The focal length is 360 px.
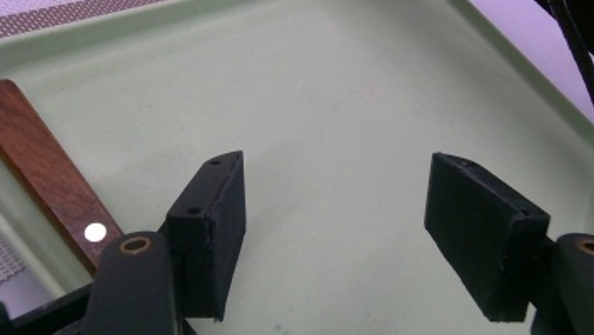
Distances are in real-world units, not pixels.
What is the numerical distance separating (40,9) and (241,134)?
0.327ft

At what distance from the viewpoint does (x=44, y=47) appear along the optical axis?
0.443 feet

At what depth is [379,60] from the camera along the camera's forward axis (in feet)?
0.80

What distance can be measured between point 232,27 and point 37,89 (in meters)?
0.10

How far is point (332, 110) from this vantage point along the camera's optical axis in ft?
0.65

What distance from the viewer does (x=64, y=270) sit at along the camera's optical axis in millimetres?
106

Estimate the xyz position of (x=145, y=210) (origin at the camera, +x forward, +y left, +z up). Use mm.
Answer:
(128, 54, -15)

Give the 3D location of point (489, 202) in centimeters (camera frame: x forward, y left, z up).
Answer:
(7.8, -4.2, -0.8)

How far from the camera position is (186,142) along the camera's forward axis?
0.488 feet

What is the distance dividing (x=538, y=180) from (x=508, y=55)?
13.7 centimetres

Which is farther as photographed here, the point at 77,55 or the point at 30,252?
the point at 77,55

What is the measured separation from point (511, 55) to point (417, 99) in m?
0.16

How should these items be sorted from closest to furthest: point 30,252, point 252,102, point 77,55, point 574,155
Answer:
point 30,252, point 77,55, point 252,102, point 574,155

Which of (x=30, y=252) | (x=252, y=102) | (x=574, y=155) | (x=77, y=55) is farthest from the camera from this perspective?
(x=574, y=155)

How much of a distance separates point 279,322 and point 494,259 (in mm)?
81

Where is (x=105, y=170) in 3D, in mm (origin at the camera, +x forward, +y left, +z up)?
(129, 68, -1)

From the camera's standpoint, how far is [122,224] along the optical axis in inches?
4.81

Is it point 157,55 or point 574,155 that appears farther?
point 574,155

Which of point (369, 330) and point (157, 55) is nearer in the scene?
point (369, 330)

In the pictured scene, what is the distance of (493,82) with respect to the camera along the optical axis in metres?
0.30

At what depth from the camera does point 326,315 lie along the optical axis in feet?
0.45

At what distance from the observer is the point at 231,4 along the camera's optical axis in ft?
0.65

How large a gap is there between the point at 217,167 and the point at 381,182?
0.11 meters
